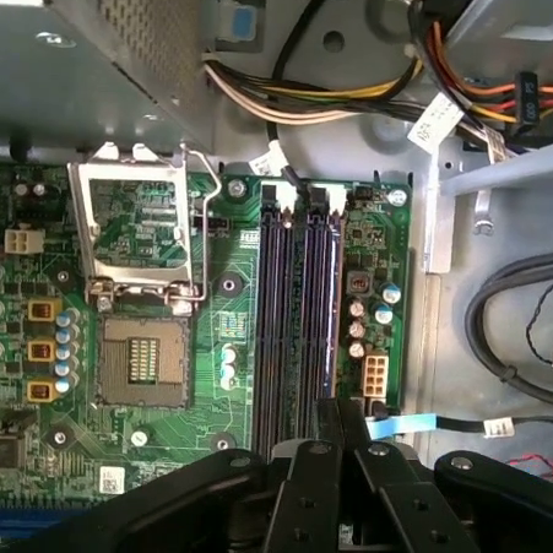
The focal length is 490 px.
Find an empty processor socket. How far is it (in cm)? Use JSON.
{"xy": [141, 363], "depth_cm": 22.0}
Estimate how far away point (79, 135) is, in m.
0.185
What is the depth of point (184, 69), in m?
0.164
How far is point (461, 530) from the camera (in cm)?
8.0
